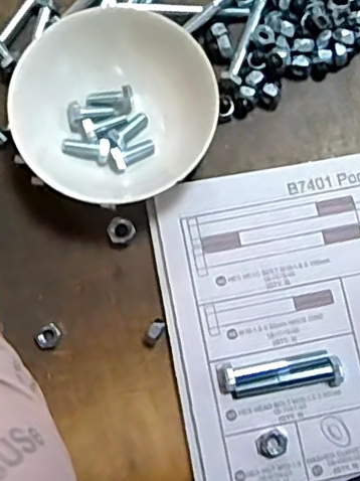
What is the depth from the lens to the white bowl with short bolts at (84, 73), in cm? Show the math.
Edge pixels: (7, 104), (219, 104)
True span across the line of sight ≈ 14.6 cm
Span in pixels = 219 - 7 = 212 px
Focal length ≈ 610 px
Distance from the camera = focal length · true span / span in pixels = 610 · 14.6 / 212 = 42.0 cm
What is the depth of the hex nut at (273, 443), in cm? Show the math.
Edge pixels: (255, 444), (287, 444)
True span across the line of sight ≈ 2.0 cm
Span in pixels = 287 - 255 = 32 px
Distance from the camera = focal length · true span / span in pixels = 610 · 2.0 / 32 = 38.1 cm
